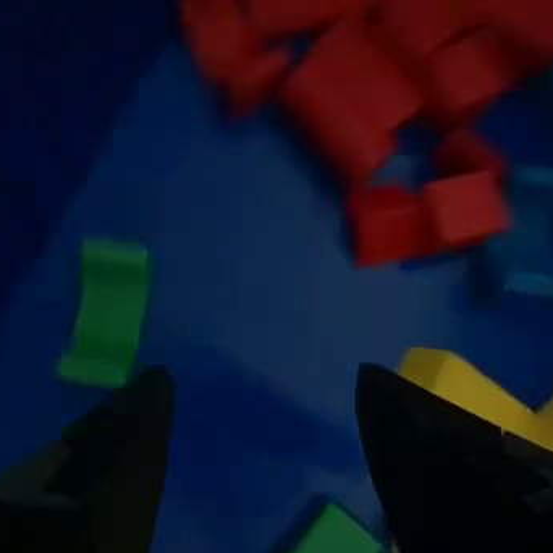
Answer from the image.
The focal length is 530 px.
If this photo were printed on thin paper and viewed from the printed side, on which side would the red block seen at [463, 199] be: left or right?
Right.
Where, right or left, would the green block seen at [96, 364] be in a top-bottom flipped copy of the picture?
Left.
Which way do you tap the green block seen at [96, 364], right or left in this view, to open the gap between it and the red block seen at [463, 199]?
Left.
If this photo were rotated 180 degrees, which would then sit nearer the top edge, the green block seen at [96, 364] or the red block seen at [463, 199]?
The green block.
